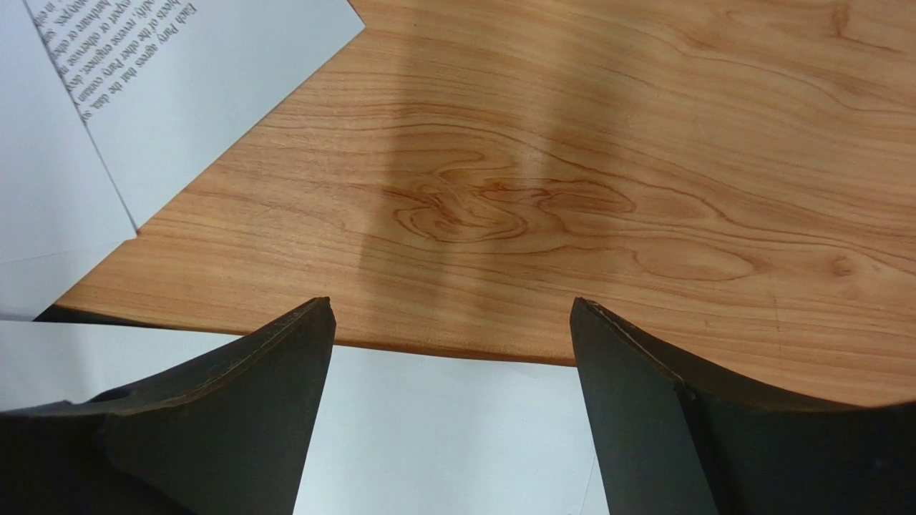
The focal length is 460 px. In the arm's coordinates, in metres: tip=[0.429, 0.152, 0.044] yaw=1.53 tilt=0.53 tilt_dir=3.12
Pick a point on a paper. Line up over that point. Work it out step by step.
Paper: pixel (61, 208)
Going straight down, the gripper lands at: (451, 280)
Offset right in the picture ≈ -0.140 m
Offset up in the picture ≈ 0.028 m
Picture right, in the arm's axes = (cos(yaw), sin(yaw)) = (cos(1.53), sin(1.53)) = (0.041, 0.999)
Picture up, in the arm's axes = (-sin(yaw), cos(yaw)) = (-0.999, 0.041)
Move = offset right * picture right + offset up * picture up = -0.140 * (0.041, 0.999) + 0.028 * (-0.999, 0.041) = (-0.034, -0.139) m
New position = tip + move = (0.429, 0.152) + (-0.034, -0.139) = (0.395, 0.013) m
Length of the move = sqrt((-0.034)^2 + (-0.139)^2) = 0.143 m
Already lined up (within 0.02 m)? 0.143 >= 0.02, so no
